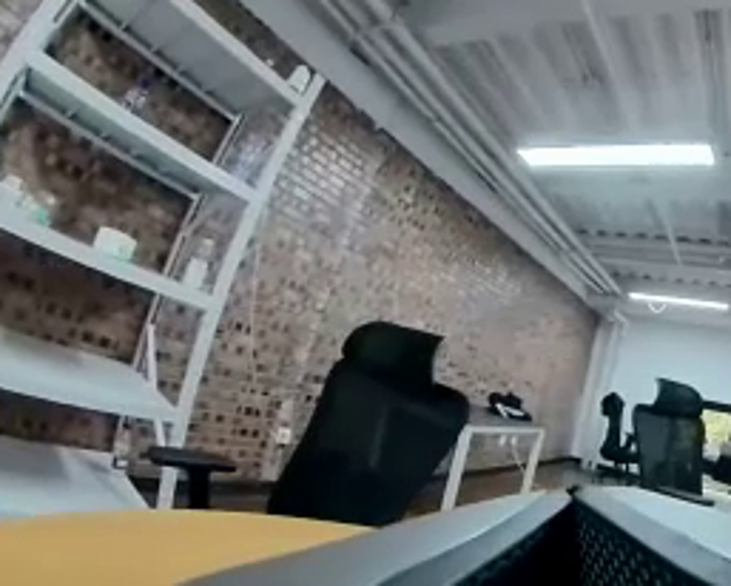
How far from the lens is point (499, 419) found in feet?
9.601

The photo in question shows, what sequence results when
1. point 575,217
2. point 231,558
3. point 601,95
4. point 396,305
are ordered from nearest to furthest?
point 231,558 → point 601,95 → point 396,305 → point 575,217

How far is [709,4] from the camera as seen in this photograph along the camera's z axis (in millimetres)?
1054

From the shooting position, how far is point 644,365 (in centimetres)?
413.3

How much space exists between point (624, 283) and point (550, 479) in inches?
90.70

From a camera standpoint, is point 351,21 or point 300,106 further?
point 351,21

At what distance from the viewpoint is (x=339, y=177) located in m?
2.559

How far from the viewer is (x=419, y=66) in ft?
7.273

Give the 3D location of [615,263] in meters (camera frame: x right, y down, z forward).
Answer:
(2.527, -0.303, 3.934)

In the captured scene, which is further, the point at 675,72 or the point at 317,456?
the point at 675,72

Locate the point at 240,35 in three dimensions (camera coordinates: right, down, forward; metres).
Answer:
(-0.697, -1.215, 2.080)

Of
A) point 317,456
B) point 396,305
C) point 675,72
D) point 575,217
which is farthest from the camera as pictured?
point 575,217

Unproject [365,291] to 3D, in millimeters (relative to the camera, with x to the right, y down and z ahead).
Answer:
(-1, -9, 2761)

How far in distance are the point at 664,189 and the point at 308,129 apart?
2303 mm

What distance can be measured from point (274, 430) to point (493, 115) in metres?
2.480

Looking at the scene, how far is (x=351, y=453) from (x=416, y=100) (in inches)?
81.33

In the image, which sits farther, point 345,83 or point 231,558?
point 345,83

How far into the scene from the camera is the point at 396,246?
2889 mm

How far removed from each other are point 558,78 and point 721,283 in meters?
2.917

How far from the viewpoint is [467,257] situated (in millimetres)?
3340

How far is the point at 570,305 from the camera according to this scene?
458.9cm

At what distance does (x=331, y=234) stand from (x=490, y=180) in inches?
50.97

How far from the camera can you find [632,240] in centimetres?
375.1
